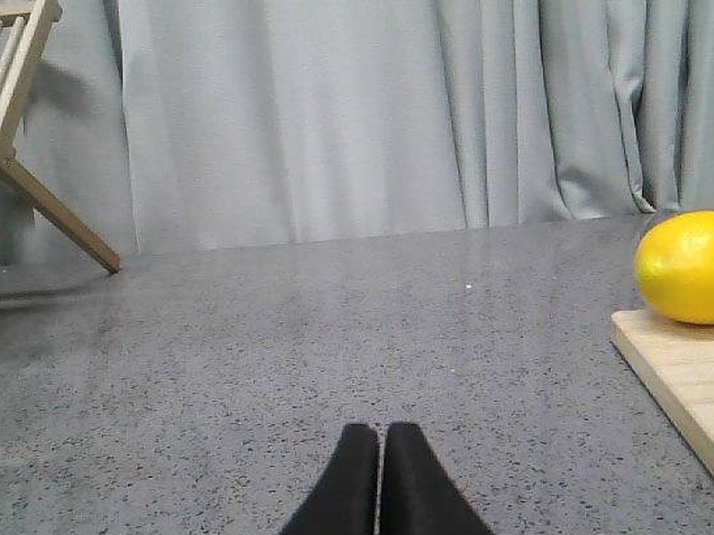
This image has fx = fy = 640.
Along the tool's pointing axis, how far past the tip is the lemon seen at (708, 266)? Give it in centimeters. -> 22.0cm forward.
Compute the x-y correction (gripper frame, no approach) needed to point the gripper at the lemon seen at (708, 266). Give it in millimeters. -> The gripper should go 173mm to the right and 37mm down.
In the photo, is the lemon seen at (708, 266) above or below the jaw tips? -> The lemon seen at (708, 266) appears above the jaw tips in the photo.
